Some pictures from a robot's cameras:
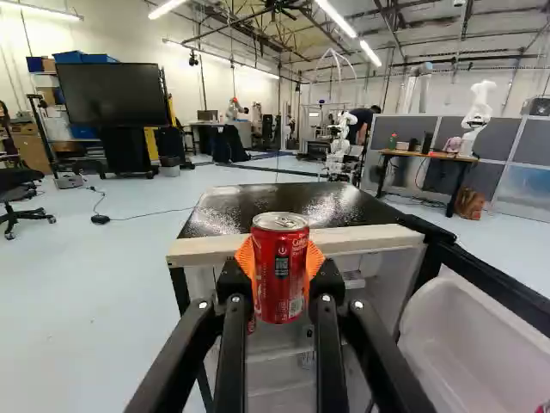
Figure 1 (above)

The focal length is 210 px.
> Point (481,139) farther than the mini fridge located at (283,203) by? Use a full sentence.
Subtracting the depth of the mini fridge located at (283,203) from that of point (481,139) gives 2.06 meters.
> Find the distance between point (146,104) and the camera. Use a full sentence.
Relative to the camera, point (146,104) sits at a depth of 3.21 meters.
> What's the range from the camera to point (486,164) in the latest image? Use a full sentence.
The camera sees point (486,164) in the latest image at a depth of 2.64 meters.
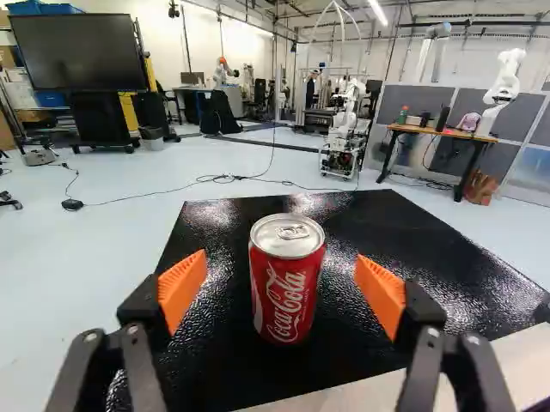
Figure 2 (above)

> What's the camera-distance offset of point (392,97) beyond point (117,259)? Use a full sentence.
How much farther point (392,97) is than point (117,259) from the camera: 1.42 meters.
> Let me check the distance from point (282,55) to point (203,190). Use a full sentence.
The 3D distance between point (282,55) and point (203,190) comes to 7.47 meters.
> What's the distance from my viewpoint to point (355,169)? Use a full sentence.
The depth of point (355,169) is 2.83 meters.
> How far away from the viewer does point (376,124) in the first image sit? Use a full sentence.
The distance from the camera to point (376,124) in the first image is 3.16 meters.
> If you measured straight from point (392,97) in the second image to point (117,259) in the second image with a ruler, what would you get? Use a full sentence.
The distance from point (392,97) in the second image to point (117,259) in the second image is 3.49 meters.
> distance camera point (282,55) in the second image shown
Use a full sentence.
The camera's distance to point (282,55) in the second image shown comes out to 7.32 meters.
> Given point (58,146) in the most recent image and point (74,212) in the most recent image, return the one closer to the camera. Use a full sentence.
Point (58,146) in the most recent image and point (74,212) in the most recent image differ in depth, and the closer of them is point (74,212) in the most recent image.
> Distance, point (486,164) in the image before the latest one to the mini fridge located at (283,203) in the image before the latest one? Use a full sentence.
distance from point (486,164) in the image before the latest one to the mini fridge located at (283,203) in the image before the latest one is roughly 3.45 meters
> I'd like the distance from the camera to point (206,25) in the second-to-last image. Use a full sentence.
Relative to the camera, point (206,25) in the second-to-last image sits at a depth of 5.95 meters.
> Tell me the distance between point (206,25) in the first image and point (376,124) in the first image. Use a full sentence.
The direct distance between point (206,25) in the first image and point (376,124) in the first image works out to 6.28 meters.
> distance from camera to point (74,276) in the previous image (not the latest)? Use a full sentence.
Point (74,276) in the previous image (not the latest) has a depth from the camera of 1.37 meters.
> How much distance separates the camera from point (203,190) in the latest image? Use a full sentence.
Point (203,190) in the latest image sits 2.34 meters from the camera.
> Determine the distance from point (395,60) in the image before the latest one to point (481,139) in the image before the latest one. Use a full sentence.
From point (395,60) in the image before the latest one to point (481,139) in the image before the latest one it is 6.31 meters.
